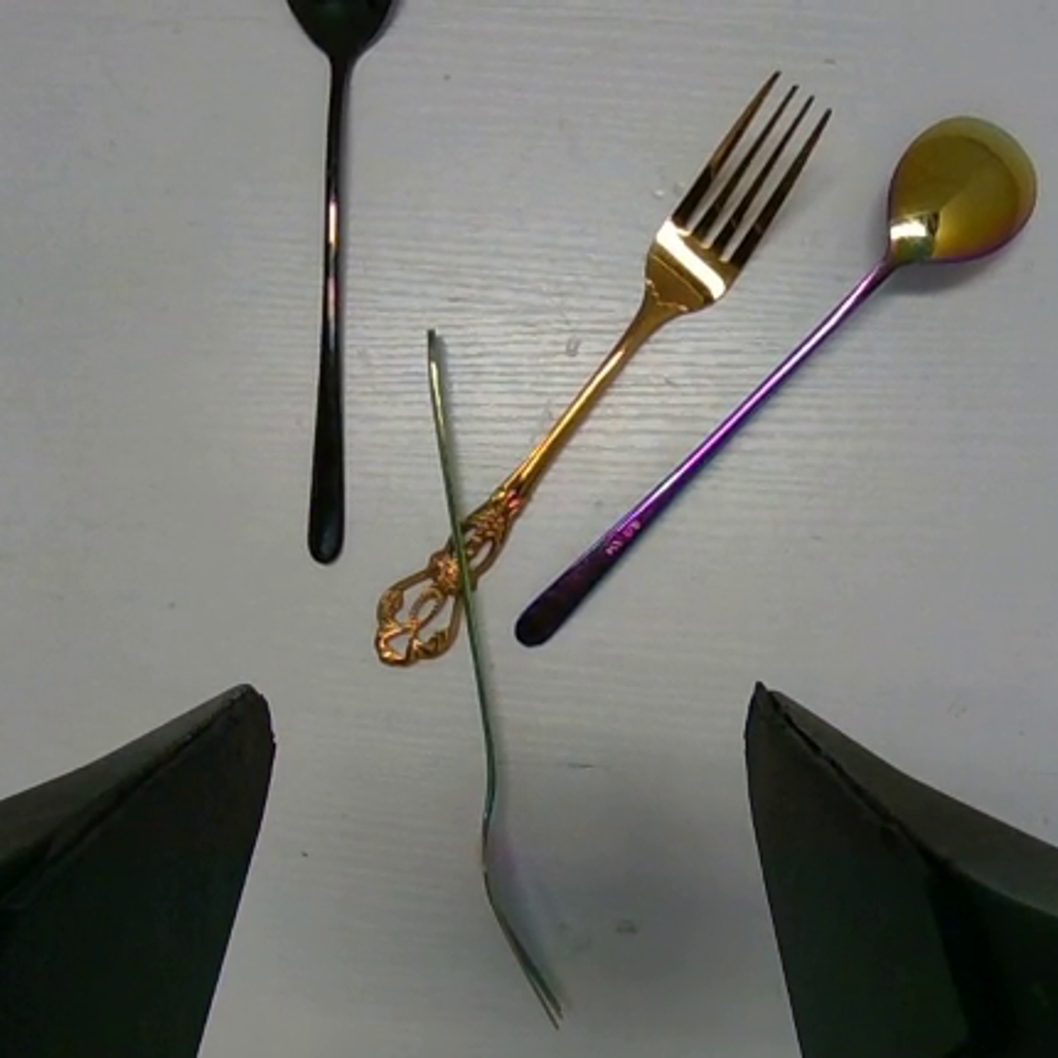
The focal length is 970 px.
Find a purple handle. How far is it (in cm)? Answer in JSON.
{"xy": [559, 601], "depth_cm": 29.5}
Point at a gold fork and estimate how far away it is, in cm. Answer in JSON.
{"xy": [697, 257], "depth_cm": 28.8}
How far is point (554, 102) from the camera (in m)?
0.291
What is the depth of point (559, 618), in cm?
29.6
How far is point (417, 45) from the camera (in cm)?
29.4
